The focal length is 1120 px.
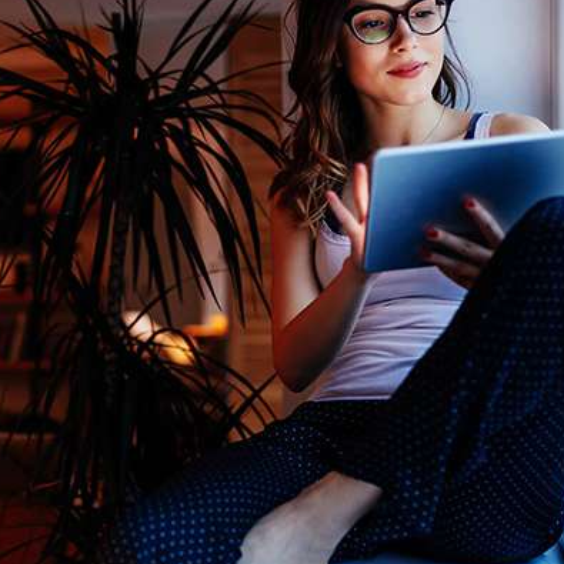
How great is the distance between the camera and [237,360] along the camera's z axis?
5626 mm

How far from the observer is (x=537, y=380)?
44.3 inches

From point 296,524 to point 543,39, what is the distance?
3.35ft

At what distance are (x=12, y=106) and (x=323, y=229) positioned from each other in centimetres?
533

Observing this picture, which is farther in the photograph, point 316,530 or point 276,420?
point 276,420

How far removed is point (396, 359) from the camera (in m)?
1.55

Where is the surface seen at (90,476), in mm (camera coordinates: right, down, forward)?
(-346, 352, 2043)

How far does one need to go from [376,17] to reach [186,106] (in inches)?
21.3

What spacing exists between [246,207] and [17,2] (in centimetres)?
394

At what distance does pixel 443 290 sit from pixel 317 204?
23cm

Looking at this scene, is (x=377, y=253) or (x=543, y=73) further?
(x=543, y=73)

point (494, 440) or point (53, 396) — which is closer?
point (494, 440)

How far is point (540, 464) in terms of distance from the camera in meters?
1.29

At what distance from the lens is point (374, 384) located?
155 cm

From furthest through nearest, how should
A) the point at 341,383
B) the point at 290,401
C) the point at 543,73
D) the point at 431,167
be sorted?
the point at 290,401 → the point at 543,73 → the point at 341,383 → the point at 431,167

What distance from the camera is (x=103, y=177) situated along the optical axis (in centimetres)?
198

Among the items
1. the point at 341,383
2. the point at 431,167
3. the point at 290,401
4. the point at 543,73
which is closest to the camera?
the point at 431,167

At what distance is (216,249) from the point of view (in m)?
5.88

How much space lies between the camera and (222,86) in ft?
17.8

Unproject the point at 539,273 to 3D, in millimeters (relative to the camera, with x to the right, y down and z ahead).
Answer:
(249, -8, 1081)

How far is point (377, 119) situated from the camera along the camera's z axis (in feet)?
5.67

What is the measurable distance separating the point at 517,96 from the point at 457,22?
0.53 feet

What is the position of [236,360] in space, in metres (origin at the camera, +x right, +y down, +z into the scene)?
(-0.23, 0.39, 5.63)
